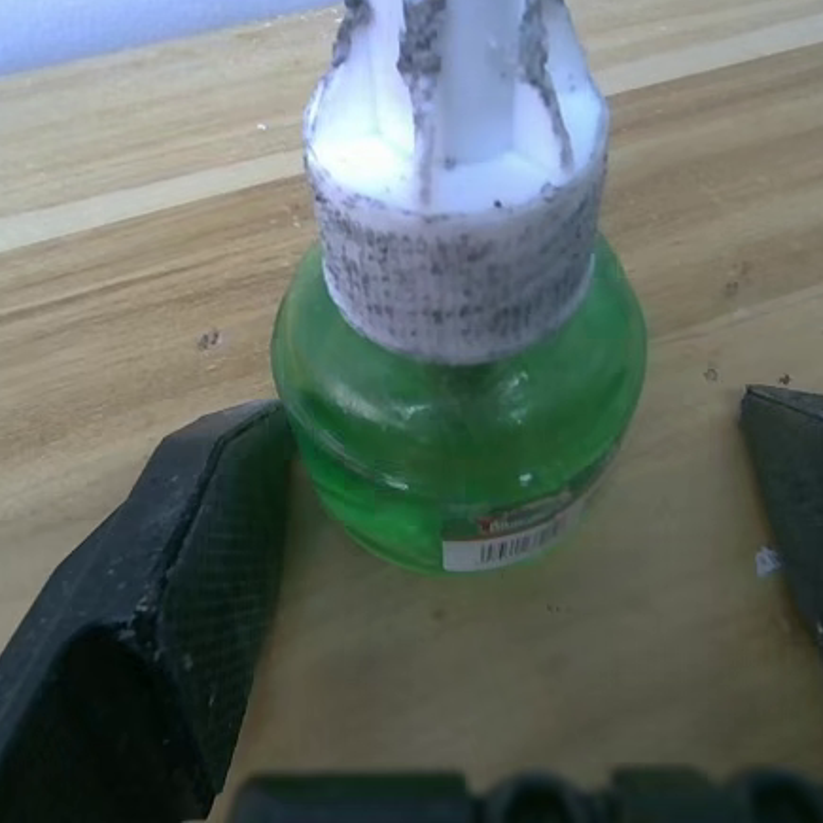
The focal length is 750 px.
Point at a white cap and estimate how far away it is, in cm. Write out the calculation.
Location: (458, 114)
Endpoints: (307, 139), (606, 139)
Size in the image = 606 - 307 = 299 px
Actual size ≈ 2.3 cm
Distance = focal length * actual size / size in the image = 750 * 2.3 / 299 = 5.8 cm
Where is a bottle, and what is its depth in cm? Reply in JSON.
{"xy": [458, 339], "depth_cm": 6.5}
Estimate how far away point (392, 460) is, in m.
0.08
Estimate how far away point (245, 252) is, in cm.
12.9
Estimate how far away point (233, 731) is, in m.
0.07
